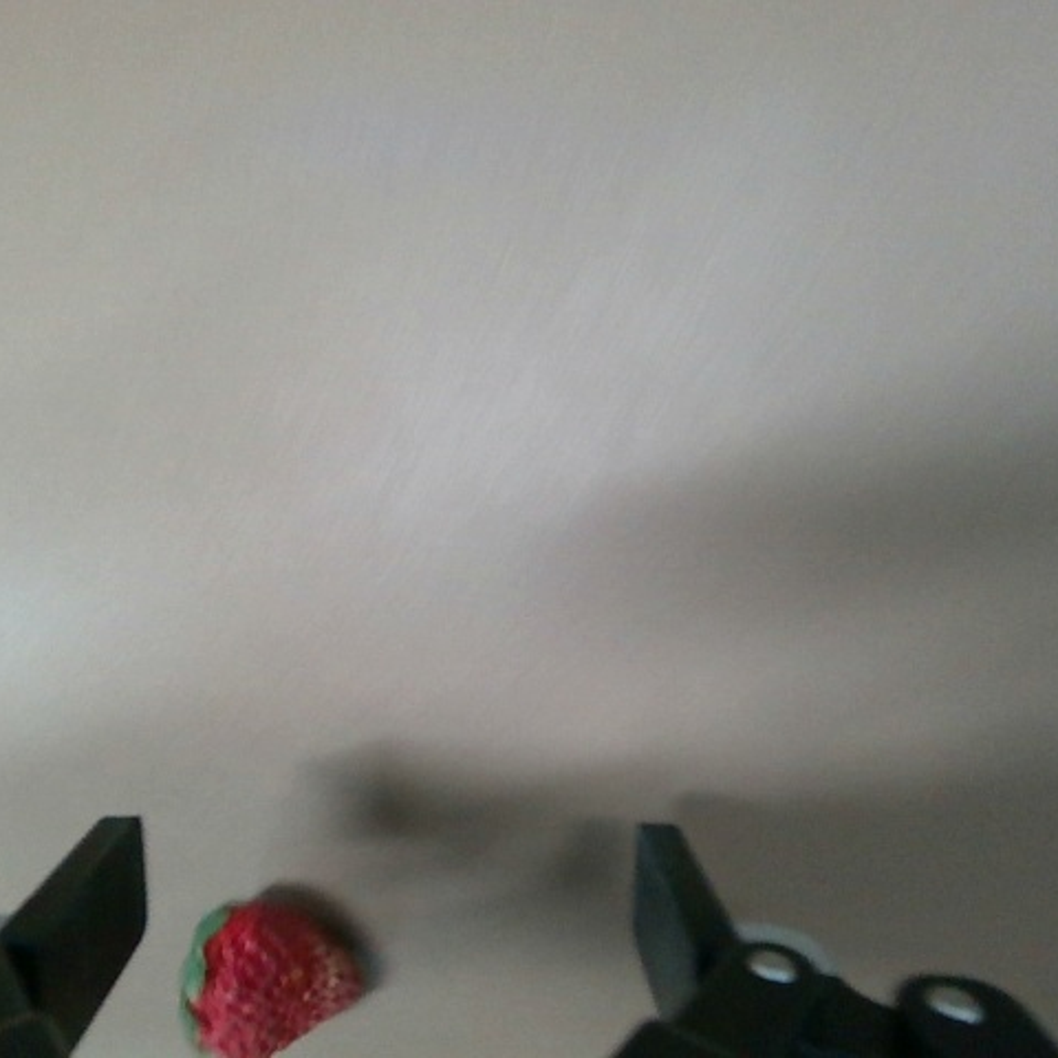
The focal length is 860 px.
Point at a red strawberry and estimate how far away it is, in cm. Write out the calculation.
Position in the image: (270, 964)
Edge pixels: (188, 1019), (338, 923)
Size in pixels = √((338 - 188)² + (1019 - 923)²) = 178 px
True size ≈ 4.2 cm
Distance from the camera = focal length · true size / size in pixels = 860 · 4.2 / 178 = 20.3 cm
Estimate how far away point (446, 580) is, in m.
0.182
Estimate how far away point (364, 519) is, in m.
0.188
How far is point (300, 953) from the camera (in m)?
0.196
